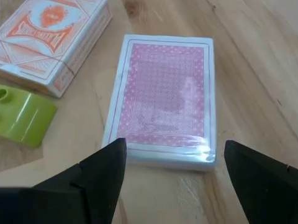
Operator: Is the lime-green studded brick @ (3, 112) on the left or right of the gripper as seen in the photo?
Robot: Left.
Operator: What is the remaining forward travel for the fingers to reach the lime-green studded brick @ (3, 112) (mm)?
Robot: 22 mm.
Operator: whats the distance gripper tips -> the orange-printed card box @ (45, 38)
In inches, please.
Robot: 5.1 in.
